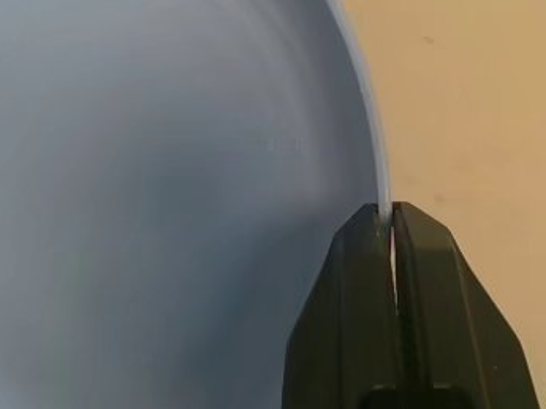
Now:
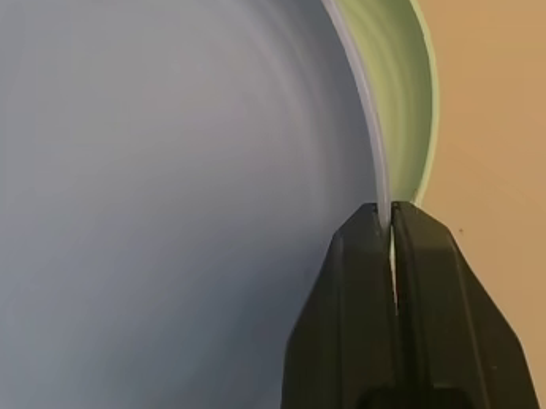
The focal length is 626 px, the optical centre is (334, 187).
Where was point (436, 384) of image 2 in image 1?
on the gripper
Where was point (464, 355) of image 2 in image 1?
on the gripper
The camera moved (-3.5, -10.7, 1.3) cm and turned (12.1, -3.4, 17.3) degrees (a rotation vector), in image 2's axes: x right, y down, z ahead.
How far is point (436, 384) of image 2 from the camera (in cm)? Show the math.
Same point in image 1: it moves with the camera, so can't triangulate
Depth by eye ≈ 8.1 cm
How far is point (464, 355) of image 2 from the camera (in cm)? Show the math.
Same point in image 1: it moves with the camera, so can't triangulate
Depth by eye ≈ 8.4 cm
